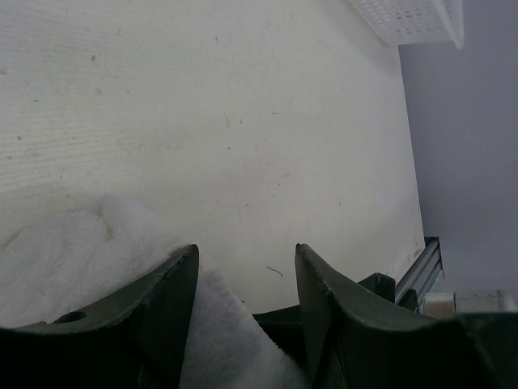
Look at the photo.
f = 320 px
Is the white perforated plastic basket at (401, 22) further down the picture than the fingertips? No.
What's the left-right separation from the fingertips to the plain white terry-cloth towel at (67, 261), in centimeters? Maybe 8.5 centimeters to the left.
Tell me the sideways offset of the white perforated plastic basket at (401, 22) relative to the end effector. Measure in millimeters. Maybe 201 millimeters to the right.
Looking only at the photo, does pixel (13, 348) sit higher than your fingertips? No.
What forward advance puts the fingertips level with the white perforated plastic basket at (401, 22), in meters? It's 0.385 meters.
